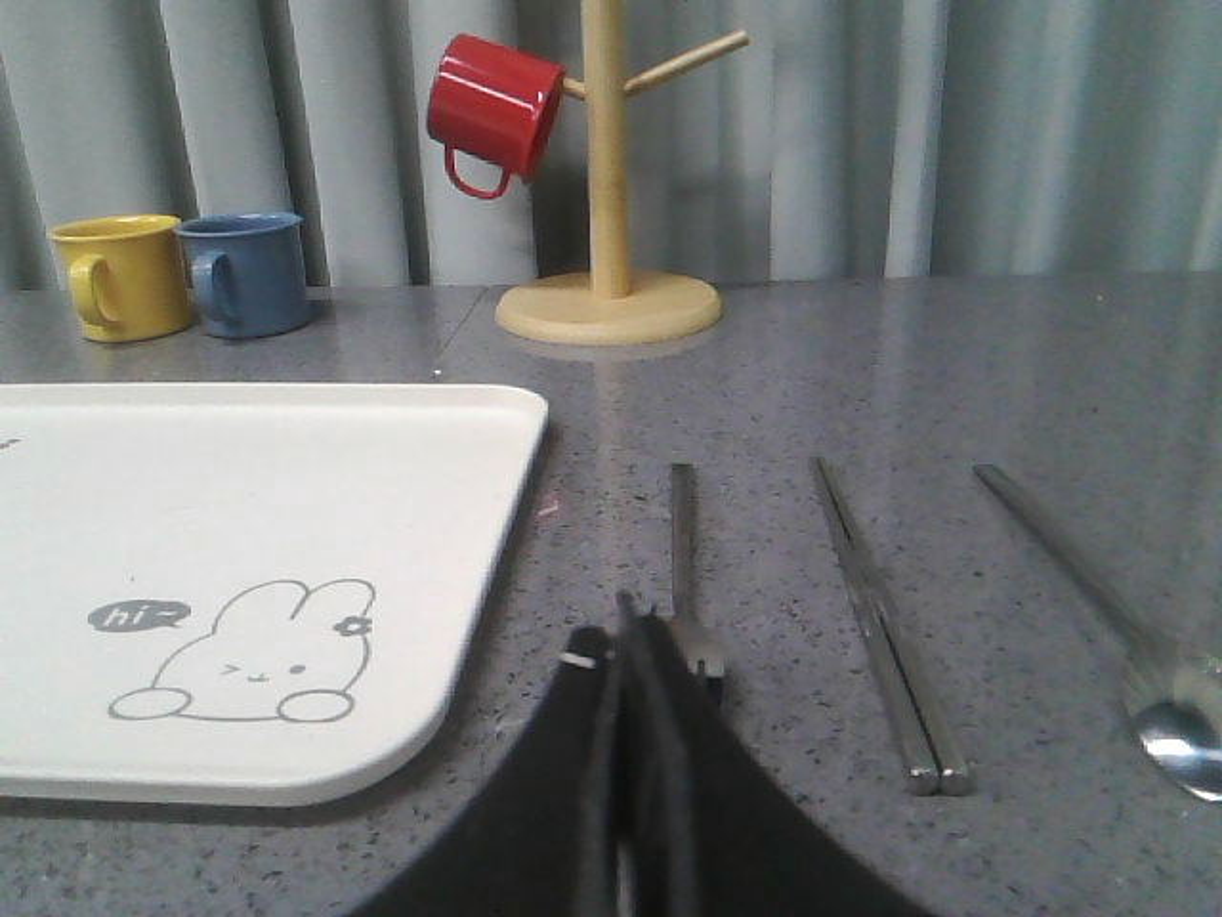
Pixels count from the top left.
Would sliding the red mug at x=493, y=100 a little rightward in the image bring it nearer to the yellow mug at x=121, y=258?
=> no
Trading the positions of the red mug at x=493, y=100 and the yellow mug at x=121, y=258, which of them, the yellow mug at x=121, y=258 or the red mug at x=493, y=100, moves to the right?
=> the yellow mug
